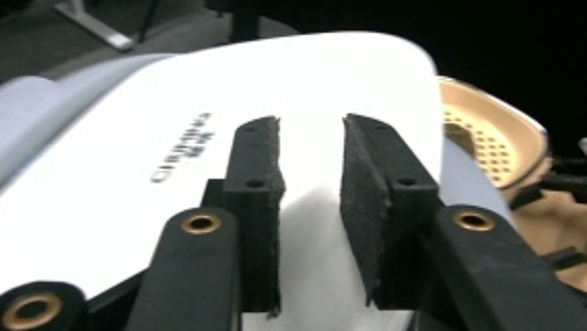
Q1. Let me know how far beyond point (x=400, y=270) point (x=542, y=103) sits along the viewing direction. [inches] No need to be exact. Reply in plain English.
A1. Measured from the camera, point (x=542, y=103) sits behind point (x=400, y=270) by 33 inches.

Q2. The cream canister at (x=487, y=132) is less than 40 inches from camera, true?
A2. Yep

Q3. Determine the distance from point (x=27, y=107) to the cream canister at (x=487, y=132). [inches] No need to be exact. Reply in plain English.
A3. Straight-line distance, point (x=27, y=107) to the cream canister at (x=487, y=132): 16 inches.

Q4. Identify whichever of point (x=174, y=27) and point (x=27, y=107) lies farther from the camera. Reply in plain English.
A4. When point (x=174, y=27) and point (x=27, y=107) are compared by camera distance, the farther is point (x=174, y=27).

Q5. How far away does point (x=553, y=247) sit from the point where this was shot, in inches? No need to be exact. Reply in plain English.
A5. From the viewpoint of this photo, point (x=553, y=247) is 19 inches away.

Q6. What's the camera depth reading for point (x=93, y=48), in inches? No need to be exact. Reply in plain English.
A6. The estimated depth of point (x=93, y=48) from the camera is 73 inches.

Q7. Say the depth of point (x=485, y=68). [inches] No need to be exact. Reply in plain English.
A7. From the lens, point (x=485, y=68) is about 40 inches away.

